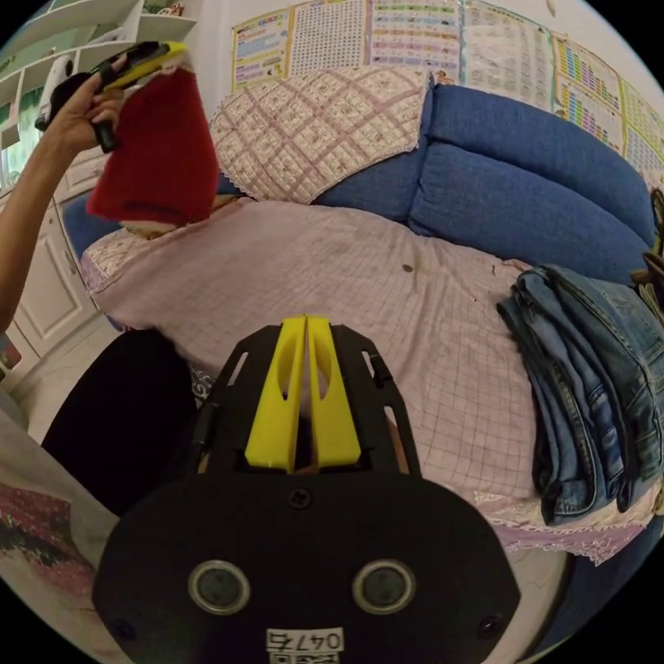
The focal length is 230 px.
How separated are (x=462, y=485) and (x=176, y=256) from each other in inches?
55.30

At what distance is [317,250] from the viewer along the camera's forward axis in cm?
104.9

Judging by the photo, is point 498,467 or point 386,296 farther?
point 386,296

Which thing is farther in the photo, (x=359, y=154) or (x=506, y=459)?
(x=359, y=154)

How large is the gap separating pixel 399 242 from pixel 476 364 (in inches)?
31.10

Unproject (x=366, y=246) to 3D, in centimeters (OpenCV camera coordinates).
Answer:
(17.4, -42.3, 110.6)

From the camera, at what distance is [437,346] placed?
0.659 m

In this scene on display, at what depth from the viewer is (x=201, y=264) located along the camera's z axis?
0.929 m

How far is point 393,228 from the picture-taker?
1292 millimetres

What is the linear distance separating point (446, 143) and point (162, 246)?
182.5 cm

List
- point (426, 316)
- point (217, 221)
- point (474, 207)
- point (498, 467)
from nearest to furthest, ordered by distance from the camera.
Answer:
point (498, 467) < point (426, 316) < point (474, 207) < point (217, 221)

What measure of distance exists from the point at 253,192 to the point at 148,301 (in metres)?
1.313

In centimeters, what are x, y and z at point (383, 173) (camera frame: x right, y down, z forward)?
(33.1, -96.5, 122.4)

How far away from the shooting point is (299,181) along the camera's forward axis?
1409 mm

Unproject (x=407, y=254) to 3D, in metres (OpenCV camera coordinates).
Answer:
(0.369, -0.374, 1.073)

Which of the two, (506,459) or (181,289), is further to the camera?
(181,289)

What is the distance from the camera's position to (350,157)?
1211 millimetres

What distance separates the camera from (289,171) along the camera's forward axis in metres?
1.393

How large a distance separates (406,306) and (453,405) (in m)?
0.375

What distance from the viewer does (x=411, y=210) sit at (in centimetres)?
131.6

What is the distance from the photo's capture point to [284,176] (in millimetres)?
1426

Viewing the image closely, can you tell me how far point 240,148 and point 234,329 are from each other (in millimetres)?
1743

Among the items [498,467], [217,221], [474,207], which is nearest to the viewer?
[498,467]
